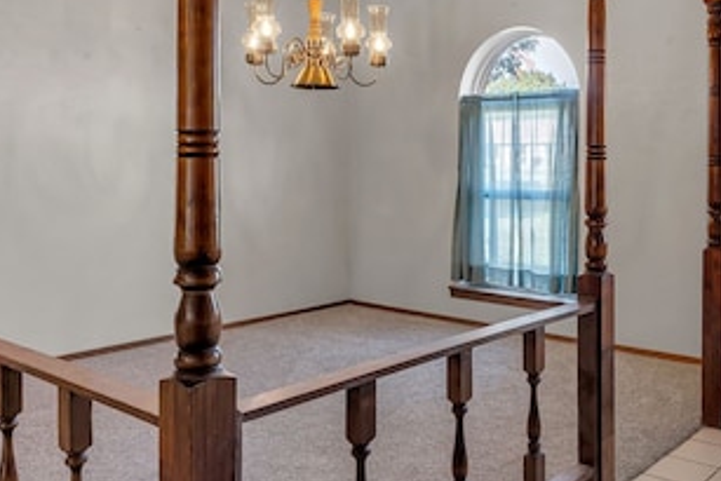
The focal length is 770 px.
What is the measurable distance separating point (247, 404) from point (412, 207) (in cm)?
432

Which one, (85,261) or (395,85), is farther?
(395,85)

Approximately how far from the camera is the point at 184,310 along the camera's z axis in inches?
56.2

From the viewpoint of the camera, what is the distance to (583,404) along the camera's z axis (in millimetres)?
2433

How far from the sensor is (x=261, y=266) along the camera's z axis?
5.70m

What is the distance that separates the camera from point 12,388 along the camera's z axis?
6.48 feet

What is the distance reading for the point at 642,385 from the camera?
389 cm

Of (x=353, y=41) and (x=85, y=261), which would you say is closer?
(x=353, y=41)

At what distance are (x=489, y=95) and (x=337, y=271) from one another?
1.86 meters

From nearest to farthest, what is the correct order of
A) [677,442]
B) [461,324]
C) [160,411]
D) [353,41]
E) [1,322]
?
[160,411] → [677,442] → [353,41] → [1,322] → [461,324]

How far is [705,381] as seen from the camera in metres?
3.24

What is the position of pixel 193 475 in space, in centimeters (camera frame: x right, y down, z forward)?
(-27, 40, 143)

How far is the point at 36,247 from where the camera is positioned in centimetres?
465

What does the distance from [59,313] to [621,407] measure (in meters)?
3.13

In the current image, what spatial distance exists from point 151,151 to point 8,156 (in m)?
0.80

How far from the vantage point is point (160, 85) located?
16.6 feet

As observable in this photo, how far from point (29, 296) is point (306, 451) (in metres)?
2.16

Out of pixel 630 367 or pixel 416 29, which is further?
pixel 416 29

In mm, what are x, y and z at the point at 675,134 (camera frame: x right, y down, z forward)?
(1837, -616, 4257)

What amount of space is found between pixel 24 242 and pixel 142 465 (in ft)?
6.31

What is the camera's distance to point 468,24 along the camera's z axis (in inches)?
209

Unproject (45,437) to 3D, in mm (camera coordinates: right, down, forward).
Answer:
(-1242, 793, 3514)

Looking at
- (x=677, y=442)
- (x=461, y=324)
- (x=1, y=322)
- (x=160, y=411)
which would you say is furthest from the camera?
(x=461, y=324)
